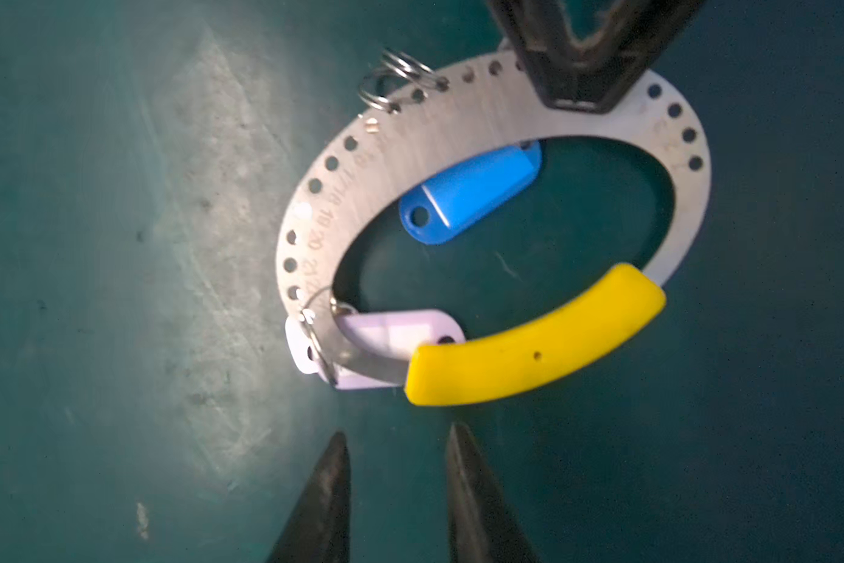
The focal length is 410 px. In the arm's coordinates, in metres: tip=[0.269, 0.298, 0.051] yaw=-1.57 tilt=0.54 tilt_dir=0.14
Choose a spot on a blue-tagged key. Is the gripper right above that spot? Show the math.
Blue-tagged key: at (446, 204)
Where the gripper would land: (400, 398)
Offset right in the image ~ 0.015 m
Offset up in the image ~ 0.058 m
Image right, in the arm's axes = (cos(yaw), sin(yaw)) = (cos(-1.57), sin(-1.57)) = (0.001, -1.000)
Image up, in the arm's axes = (-sin(yaw), cos(yaw)) = (1.000, 0.001)
Move = offset right * image right + offset up * image up = 0.015 * (0.001, -1.000) + 0.058 * (1.000, 0.001) = (0.058, -0.015) m
Goal = tip + move = (0.269, 0.298) + (0.058, -0.015) = (0.327, 0.283) m
Length of the move = sqrt(0.058**2 + (-0.015)**2) = 0.060 m
Lined up (within 0.02 m)? 0.060 >= 0.02, so no
